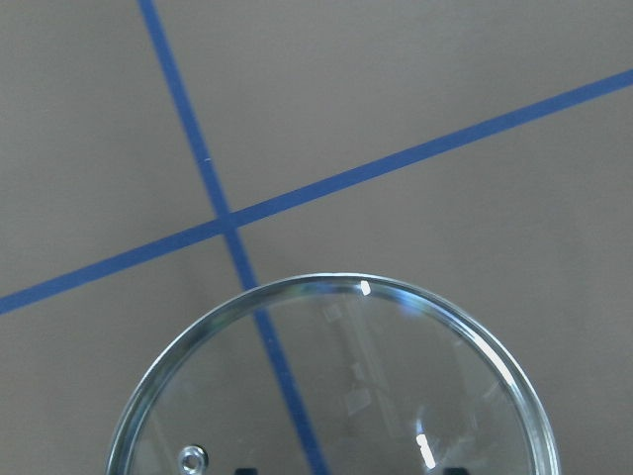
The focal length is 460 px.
Give me the depth of the spot at (x=414, y=216).
Somewhere near 0.294m.
Give me the depth of the spot at (x=200, y=190).
Somewhere near 0.297m.
Give me the depth of the spot at (x=166, y=264).
Somewhere near 0.292m.
Give me the depth of the spot at (x=495, y=362).
Somewhere near 0.203m.
Give me the depth of the spot at (x=291, y=164).
Somewhere near 0.298m.
Give me the depth of the spot at (x=12, y=290).
Somewhere near 0.292m.
At what distance from the camera does the spot at (x=353, y=54) appear?
That's 0.305m.
The spot at (x=353, y=54) from the spot at (x=291, y=164), distance?
Looks like 0.085m.
